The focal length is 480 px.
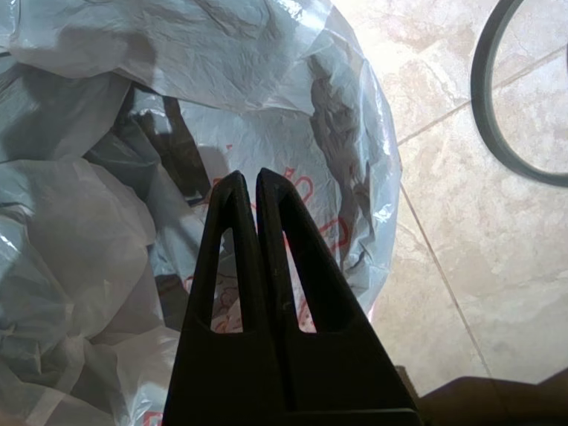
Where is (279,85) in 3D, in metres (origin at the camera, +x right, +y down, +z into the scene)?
(-0.003, -0.063, 0.241)

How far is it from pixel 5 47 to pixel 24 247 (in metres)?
0.121

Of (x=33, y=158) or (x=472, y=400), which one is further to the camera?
(x=472, y=400)

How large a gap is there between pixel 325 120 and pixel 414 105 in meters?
0.302

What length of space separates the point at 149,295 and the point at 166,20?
0.184 meters

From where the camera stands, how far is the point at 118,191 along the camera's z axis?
0.339 meters

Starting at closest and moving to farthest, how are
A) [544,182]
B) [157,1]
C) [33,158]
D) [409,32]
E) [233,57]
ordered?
[157,1], [233,57], [33,158], [409,32], [544,182]

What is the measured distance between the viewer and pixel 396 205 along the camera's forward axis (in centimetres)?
23.9

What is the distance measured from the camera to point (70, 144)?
1.088ft

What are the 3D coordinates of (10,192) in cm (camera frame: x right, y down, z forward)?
(-17.2, -1.3, 28.1)

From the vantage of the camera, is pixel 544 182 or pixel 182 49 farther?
pixel 544 182

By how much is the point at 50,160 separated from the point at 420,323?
472mm

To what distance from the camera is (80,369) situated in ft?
0.884

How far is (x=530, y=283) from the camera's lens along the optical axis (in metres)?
0.631

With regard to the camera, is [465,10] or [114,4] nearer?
[114,4]

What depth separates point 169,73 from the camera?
0.270 meters

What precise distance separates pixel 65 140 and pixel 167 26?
0.475 ft

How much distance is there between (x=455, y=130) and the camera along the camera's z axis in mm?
550

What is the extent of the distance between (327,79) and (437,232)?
395mm

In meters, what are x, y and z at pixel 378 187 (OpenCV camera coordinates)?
(0.042, -0.012, 0.234)

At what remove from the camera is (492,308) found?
630mm

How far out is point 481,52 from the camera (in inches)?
20.88

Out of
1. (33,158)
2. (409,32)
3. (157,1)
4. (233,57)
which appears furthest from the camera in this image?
(409,32)
